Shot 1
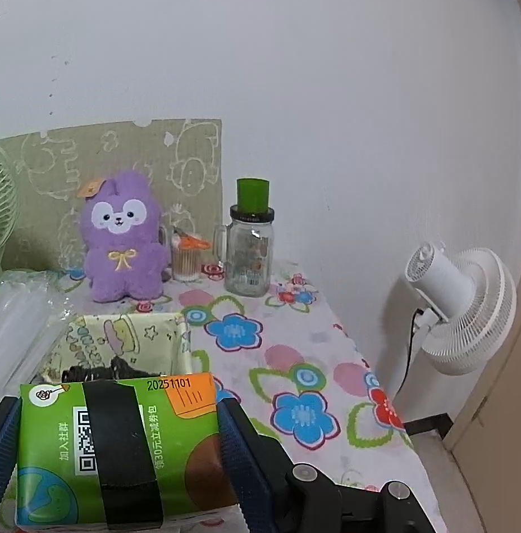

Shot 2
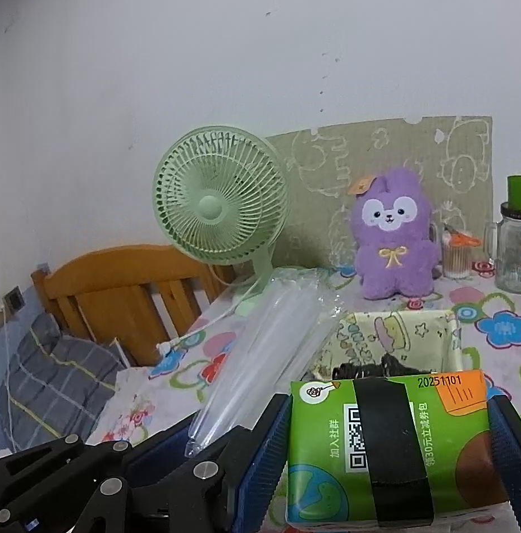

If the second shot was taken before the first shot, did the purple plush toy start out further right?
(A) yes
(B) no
A
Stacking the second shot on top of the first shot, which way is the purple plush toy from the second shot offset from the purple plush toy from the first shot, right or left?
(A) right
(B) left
A
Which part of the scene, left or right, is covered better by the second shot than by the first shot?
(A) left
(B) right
A
